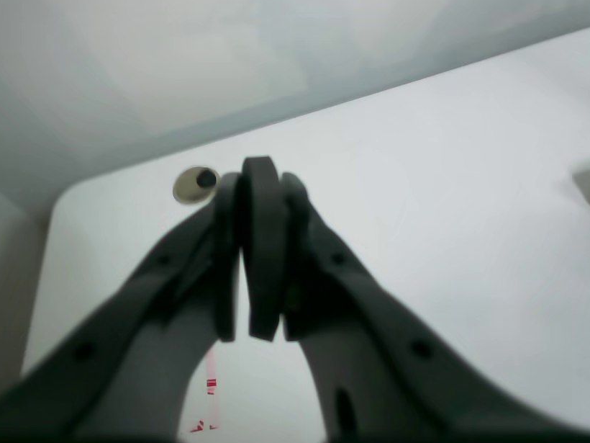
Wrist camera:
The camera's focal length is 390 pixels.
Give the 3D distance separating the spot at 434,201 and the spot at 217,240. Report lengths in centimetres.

About 38.3 centimetres.

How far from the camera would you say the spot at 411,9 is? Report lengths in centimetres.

About 51.1 centimetres.

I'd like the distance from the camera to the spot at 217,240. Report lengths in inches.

About 3.6 inches.

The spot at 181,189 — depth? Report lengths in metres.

About 0.519 metres.

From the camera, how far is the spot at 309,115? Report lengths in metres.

About 0.554 metres.

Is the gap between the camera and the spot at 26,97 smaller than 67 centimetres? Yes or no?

Yes.

